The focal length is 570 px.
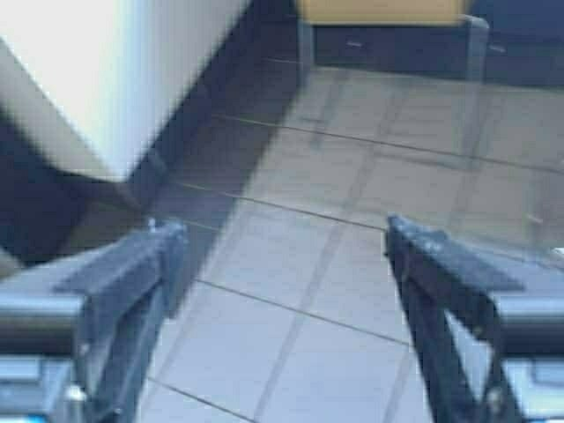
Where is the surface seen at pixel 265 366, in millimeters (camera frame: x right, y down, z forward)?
(-97, 410, 1356)

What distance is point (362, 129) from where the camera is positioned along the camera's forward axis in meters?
1.67

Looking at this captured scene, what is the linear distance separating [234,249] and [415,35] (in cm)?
91.1

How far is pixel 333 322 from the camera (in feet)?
4.54

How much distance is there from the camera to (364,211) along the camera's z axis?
1.51 metres

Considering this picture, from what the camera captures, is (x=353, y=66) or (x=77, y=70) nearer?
(x=77, y=70)

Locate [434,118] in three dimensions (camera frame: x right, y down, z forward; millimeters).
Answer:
(366, -220, 1628)

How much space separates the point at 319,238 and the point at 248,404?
0.45m

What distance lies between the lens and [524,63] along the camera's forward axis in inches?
65.58

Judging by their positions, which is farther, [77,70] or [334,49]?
[334,49]

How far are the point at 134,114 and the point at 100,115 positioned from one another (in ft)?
0.38

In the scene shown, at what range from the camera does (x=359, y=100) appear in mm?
1730

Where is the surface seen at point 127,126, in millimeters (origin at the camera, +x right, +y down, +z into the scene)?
(-470, -181, 1491)

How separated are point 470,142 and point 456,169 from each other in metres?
0.08

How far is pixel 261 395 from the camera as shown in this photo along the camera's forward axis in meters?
1.32

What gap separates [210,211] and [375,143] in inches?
20.15

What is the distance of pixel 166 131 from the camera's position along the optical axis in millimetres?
1643

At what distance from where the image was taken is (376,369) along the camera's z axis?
1301 millimetres

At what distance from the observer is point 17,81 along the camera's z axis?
1301 mm

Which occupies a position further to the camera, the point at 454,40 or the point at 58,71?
the point at 454,40

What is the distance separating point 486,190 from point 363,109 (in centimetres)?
45.2
